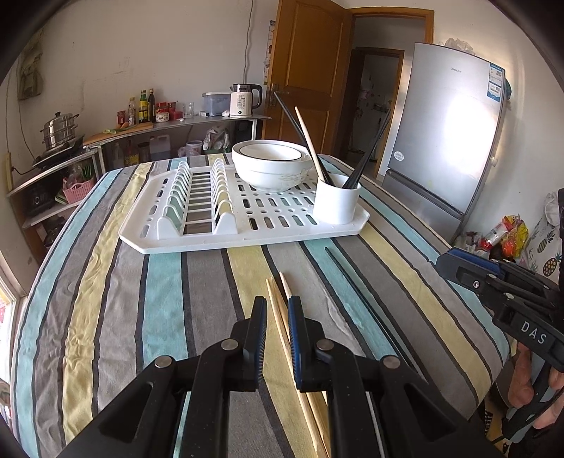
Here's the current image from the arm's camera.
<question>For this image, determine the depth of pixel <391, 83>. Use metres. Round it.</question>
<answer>2.33 m</answer>
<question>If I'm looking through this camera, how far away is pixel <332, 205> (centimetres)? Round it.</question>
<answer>31 cm</answer>
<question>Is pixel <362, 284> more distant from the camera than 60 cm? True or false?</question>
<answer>False</answer>
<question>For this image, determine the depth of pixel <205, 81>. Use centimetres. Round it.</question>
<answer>122 cm</answer>
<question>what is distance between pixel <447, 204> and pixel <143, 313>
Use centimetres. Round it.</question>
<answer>112 cm</answer>
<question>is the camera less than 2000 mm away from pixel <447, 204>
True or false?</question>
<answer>True</answer>
